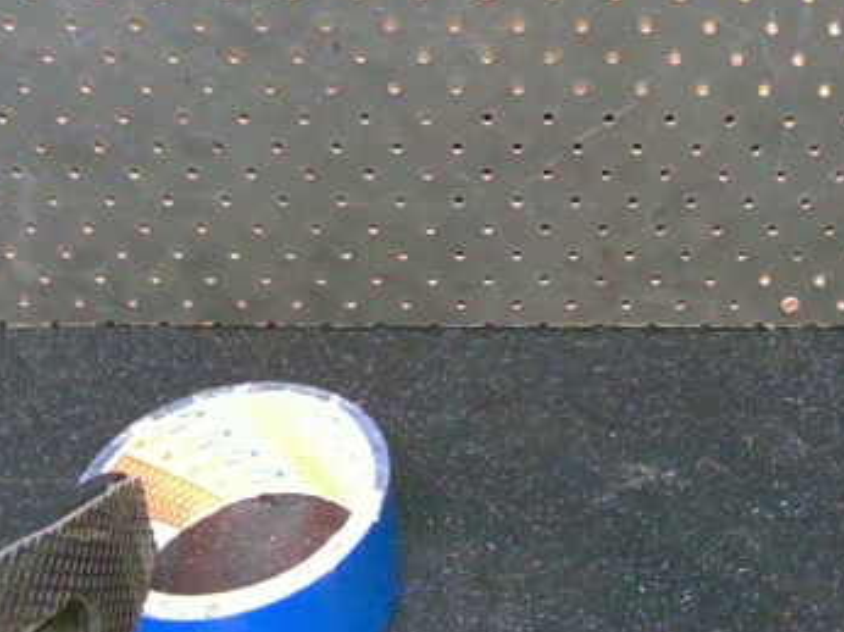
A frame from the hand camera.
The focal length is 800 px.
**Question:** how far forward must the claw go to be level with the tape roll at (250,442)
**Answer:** 0.138m

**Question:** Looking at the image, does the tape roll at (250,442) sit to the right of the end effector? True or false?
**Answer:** false

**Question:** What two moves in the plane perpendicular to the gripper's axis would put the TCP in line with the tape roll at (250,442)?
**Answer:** left by 0.098m, down by 0.122m

